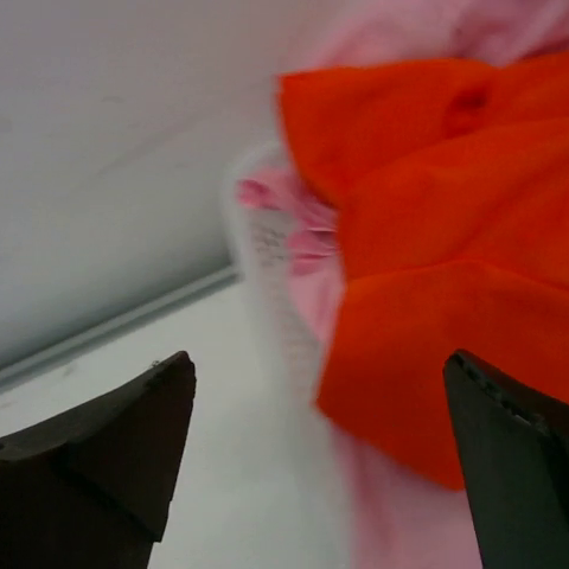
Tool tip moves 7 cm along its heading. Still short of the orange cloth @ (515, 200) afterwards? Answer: yes
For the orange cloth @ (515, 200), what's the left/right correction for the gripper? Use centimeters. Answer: 10.9 cm to the right, more or less.
